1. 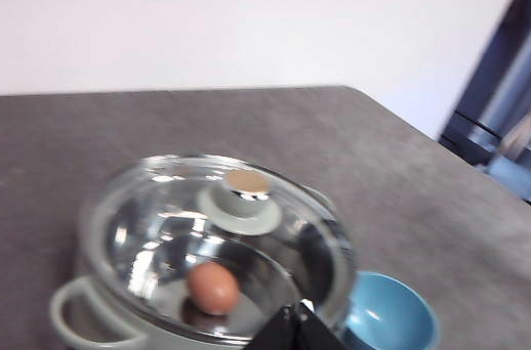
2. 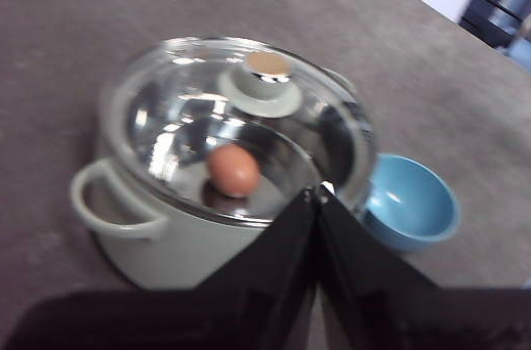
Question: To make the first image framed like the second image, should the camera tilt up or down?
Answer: down

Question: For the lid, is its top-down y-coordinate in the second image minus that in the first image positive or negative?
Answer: negative

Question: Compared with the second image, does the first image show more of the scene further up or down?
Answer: up

